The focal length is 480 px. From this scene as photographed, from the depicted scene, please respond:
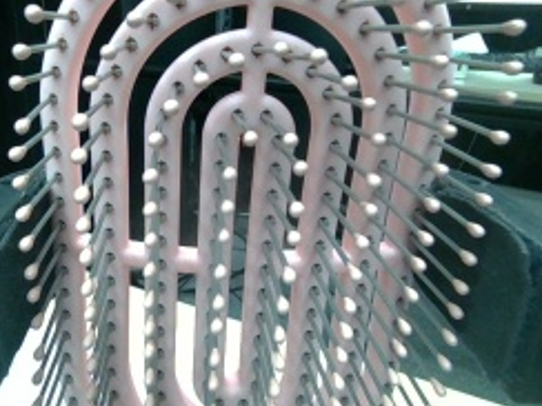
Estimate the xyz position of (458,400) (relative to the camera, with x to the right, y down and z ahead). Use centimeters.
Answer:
(13.8, 14.8, 39.4)

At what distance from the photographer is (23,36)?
119.1cm

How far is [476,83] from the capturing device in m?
1.054

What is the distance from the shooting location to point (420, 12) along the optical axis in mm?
80

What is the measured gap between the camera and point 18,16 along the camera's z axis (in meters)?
1.164

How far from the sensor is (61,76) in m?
0.074

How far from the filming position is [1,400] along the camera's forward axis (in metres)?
0.321

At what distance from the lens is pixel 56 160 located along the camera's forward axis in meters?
0.077

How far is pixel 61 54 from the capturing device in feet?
0.237

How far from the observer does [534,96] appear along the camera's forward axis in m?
0.983
